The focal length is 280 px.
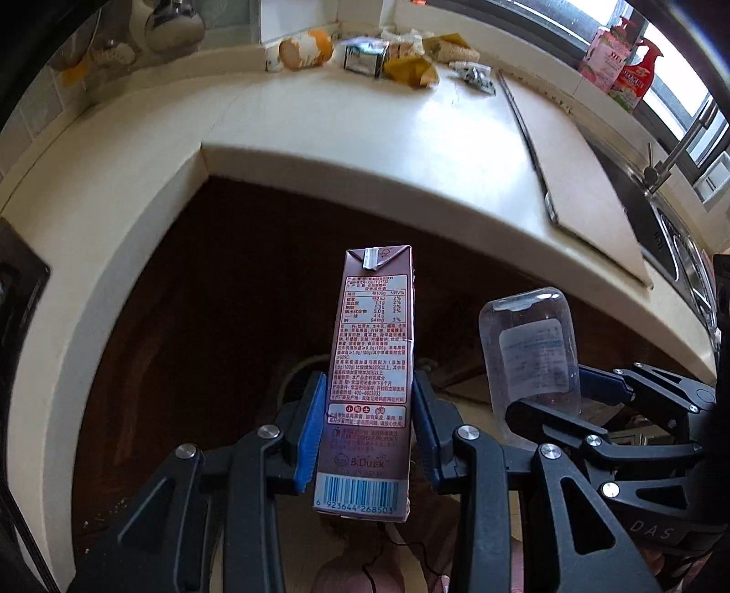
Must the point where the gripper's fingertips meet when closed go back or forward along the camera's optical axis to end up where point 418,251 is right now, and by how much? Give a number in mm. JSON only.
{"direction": "forward", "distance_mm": 116}

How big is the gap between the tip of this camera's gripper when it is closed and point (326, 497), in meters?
0.056

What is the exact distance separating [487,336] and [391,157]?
146 millimetres

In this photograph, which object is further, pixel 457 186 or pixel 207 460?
pixel 457 186

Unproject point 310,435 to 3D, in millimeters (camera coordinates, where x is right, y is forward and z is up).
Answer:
(-17, 83, -40)

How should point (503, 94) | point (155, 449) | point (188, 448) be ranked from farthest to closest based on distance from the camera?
1. point (503, 94)
2. point (155, 449)
3. point (188, 448)

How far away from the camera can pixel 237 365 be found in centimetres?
51.0

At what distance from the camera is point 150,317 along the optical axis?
0.714 feet

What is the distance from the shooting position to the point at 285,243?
0.314 m

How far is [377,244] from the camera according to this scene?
259mm

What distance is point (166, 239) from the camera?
0.203 meters

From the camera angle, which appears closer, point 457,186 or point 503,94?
point 457,186

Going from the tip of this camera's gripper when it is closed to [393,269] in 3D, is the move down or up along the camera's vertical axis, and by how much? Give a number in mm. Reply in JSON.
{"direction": "up", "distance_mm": 55}

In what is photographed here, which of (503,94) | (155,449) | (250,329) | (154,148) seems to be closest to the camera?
(154,148)

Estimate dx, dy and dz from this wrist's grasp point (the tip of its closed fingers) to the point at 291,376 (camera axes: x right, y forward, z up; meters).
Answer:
(-0.167, 0.500, -0.121)

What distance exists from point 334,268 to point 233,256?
14.6 cm

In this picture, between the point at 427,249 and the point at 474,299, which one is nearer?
the point at 427,249

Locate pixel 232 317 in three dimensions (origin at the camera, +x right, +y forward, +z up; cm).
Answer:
(-21.5, 42.7, -1.3)

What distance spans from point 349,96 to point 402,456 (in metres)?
0.307

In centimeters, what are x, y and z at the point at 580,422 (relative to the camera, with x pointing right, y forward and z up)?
(8.7, 8.2, -4.5)

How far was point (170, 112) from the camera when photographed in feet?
0.669

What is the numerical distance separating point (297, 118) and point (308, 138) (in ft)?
0.126

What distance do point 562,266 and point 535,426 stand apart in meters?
0.153

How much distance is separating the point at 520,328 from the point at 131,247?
25.4cm

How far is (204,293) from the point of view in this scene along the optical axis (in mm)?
317

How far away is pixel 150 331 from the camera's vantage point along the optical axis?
8.80 inches

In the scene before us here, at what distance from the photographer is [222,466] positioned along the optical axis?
2.56 inches
